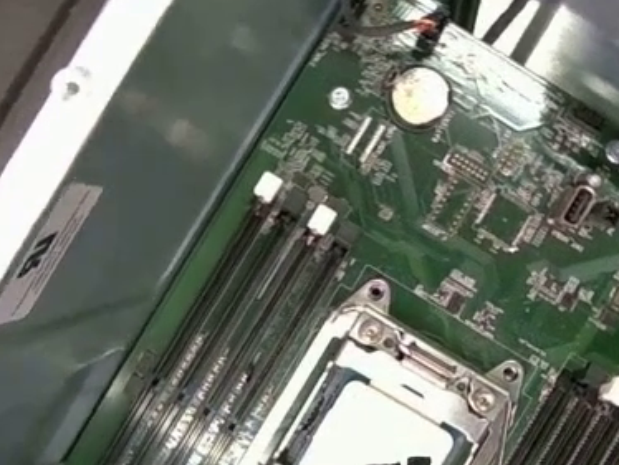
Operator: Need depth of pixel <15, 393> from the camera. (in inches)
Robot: Estimated at 6.1in.
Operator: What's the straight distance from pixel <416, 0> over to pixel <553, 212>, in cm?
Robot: It's about 9.0cm.
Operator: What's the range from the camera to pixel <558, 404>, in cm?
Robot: Close to 22.4cm.
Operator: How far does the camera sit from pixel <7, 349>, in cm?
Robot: Close to 13.4cm.
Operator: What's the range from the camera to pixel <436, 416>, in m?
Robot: Somewhere near 0.223m.
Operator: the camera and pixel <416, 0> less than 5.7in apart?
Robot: nope
